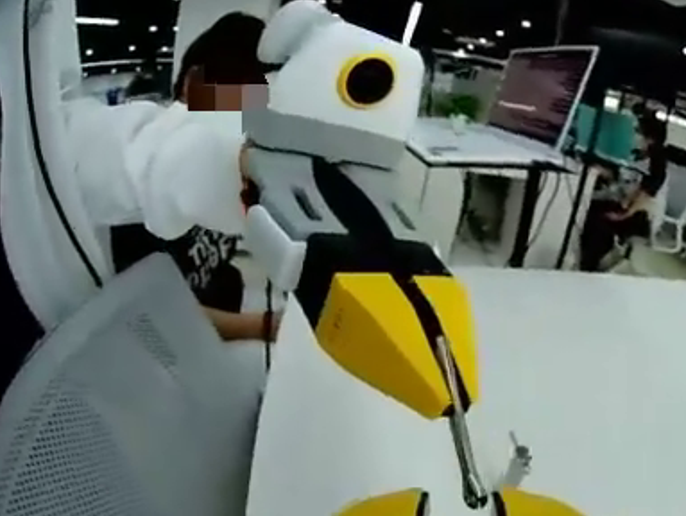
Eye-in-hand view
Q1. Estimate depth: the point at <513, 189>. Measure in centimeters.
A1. Approx. 226.9 cm.

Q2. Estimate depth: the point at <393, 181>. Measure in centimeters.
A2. Approx. 18.7 cm.

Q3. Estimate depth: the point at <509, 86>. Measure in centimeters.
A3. Approx. 80.2 cm.

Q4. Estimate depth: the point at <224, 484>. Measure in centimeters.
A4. Approx. 26.0 cm.

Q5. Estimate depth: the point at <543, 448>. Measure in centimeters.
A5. Approx. 26.4 cm.

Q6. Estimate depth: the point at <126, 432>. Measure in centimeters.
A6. Approx. 20.6 cm.

